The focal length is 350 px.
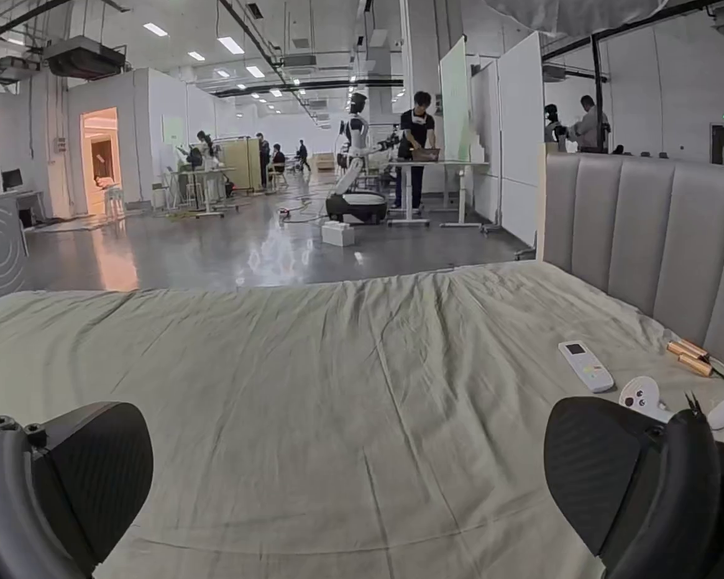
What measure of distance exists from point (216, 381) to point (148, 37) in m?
8.31

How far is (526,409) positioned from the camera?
0.47 m

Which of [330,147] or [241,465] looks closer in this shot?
[241,465]

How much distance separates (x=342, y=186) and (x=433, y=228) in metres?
1.17

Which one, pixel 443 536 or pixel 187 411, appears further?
pixel 187 411

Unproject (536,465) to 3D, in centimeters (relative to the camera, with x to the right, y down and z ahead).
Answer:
(21.4, 22.5, 37.7)

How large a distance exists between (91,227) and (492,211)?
620.0 cm

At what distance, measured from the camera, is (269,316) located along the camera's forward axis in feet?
2.69

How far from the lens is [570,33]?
83.3cm

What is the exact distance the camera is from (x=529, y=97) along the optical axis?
7.628 ft

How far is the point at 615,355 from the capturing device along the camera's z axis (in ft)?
1.79

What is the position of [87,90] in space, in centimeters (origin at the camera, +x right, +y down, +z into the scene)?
(-586.9, -397.4, 509.3)

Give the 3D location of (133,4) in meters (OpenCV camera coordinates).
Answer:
(-4.684, -5.592, 4.467)

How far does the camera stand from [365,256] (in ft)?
9.70

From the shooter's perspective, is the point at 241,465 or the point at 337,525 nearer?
the point at 337,525

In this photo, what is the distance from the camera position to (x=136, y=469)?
7.5 centimetres

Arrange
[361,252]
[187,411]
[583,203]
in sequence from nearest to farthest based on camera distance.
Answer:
[187,411] → [583,203] → [361,252]

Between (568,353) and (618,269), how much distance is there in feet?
1.07

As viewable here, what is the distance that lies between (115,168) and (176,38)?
3.15m

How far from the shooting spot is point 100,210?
589.3 centimetres

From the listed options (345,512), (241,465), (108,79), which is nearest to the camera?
(345,512)

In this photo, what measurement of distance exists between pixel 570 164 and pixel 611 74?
29.090 feet

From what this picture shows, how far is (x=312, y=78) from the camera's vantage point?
6696 mm
